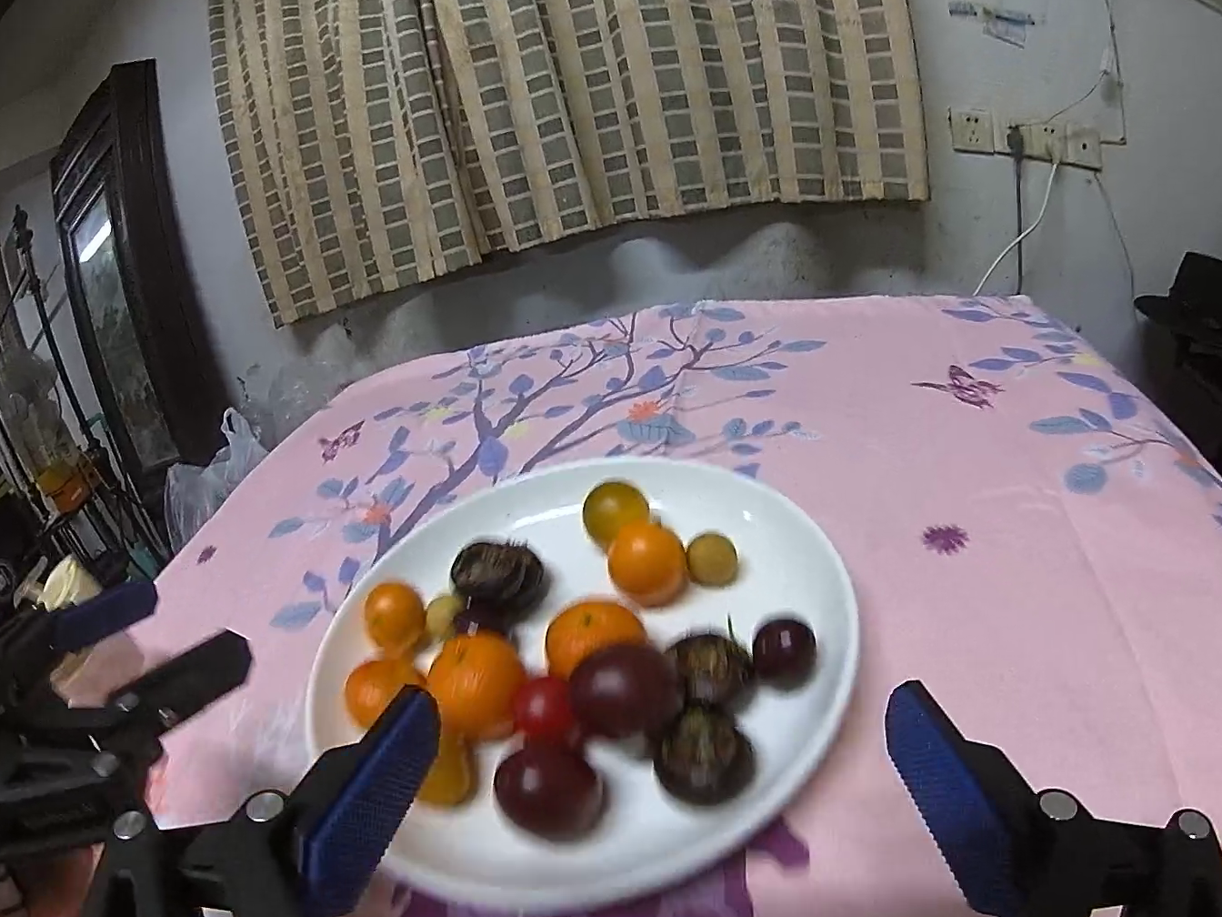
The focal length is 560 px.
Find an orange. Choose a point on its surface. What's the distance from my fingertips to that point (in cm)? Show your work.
Where the fingertips would meet: pixel (669, 686), depth ≈ 12.9 cm
Orange: pixel (582, 628), depth ≈ 22.3 cm
Forward = object depth − fingertip depth = 22.3 − 12.9 = 9.4 cm
Right of the fingertips ≈ -3.4 cm
Down from the fingertips ≈ 0.2 cm
Straight-line distance = √(forward² + right² + down²) = √(9.4² + (-3.4)² + 0.2²) = 10.0 cm
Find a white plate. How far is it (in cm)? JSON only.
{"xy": [466, 853], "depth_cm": 17.6}
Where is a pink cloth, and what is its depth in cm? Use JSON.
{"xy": [1047, 558], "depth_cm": 23.8}
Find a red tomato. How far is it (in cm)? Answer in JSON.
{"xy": [542, 701], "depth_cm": 19.9}
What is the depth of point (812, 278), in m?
0.95
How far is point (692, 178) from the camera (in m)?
0.81
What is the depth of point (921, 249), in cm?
88.0
